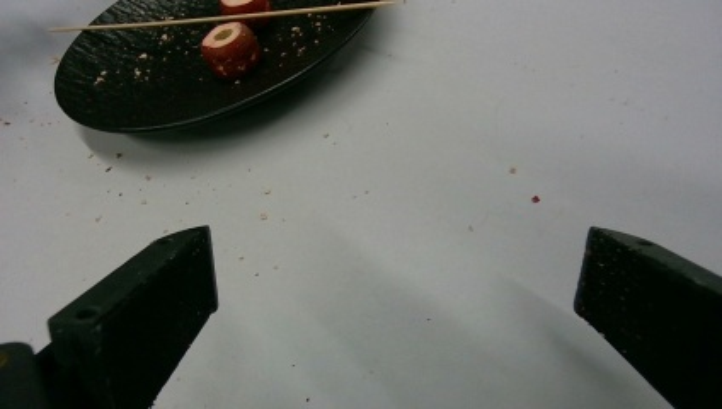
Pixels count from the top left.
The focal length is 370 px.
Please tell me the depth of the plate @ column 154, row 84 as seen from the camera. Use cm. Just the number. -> 21.7
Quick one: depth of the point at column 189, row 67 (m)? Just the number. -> 0.224
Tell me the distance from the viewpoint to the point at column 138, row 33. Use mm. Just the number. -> 258
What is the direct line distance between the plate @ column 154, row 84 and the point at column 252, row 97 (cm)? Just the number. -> 9.1
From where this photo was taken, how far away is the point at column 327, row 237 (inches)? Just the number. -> 5.7
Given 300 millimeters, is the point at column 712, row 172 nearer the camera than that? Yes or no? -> Yes
